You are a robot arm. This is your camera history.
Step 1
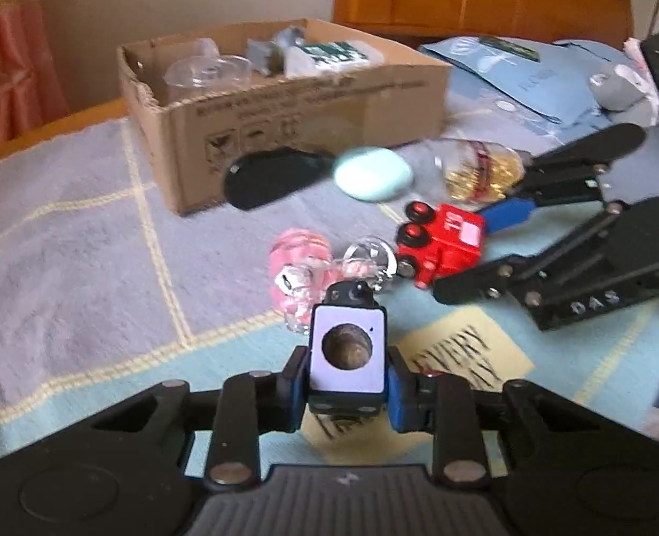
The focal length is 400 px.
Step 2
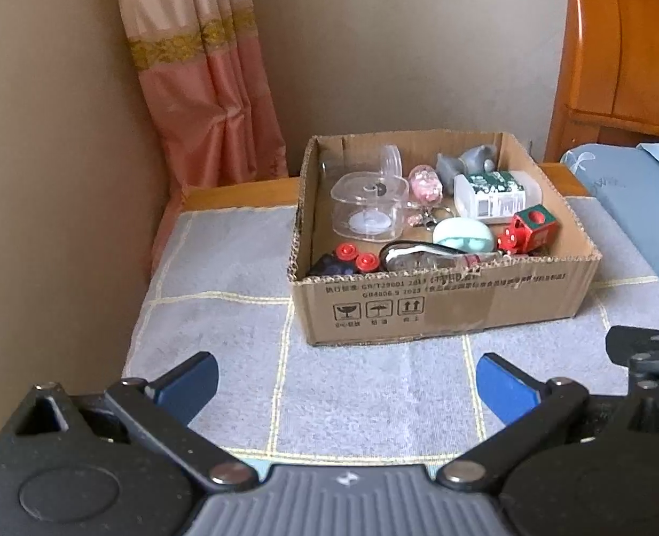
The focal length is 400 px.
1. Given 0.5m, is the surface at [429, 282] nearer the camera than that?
yes
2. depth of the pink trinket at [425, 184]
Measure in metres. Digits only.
0.432
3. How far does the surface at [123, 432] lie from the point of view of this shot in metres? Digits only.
0.082
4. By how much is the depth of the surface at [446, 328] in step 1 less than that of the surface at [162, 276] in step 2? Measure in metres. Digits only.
0.204
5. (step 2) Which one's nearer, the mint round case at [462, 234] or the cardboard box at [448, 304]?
cardboard box
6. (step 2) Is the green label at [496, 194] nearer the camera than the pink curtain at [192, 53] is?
yes
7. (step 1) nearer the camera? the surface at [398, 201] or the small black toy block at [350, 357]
small black toy block at [350, 357]
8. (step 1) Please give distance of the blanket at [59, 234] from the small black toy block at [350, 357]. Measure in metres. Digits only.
0.220
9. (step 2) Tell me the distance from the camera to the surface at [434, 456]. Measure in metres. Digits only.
0.253
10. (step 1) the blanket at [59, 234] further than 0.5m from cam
no
